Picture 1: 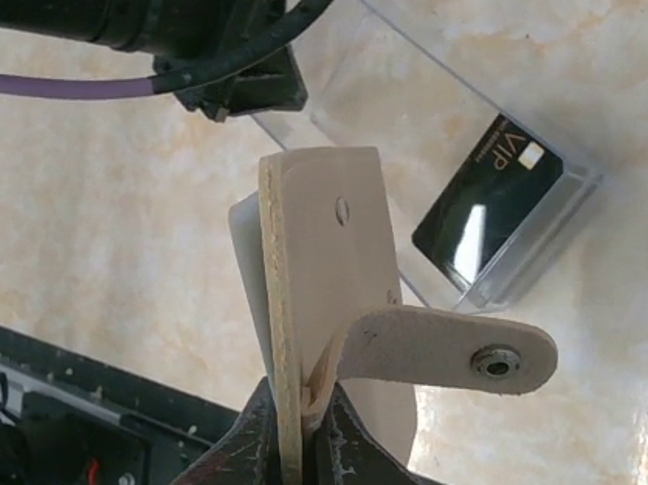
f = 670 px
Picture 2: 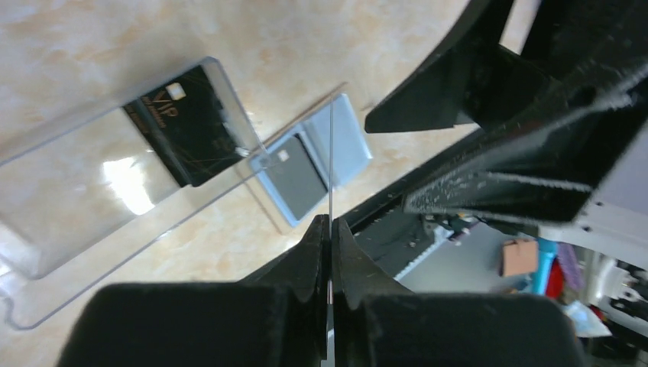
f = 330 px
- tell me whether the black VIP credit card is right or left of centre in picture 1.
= right
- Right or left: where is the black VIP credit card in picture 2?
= left
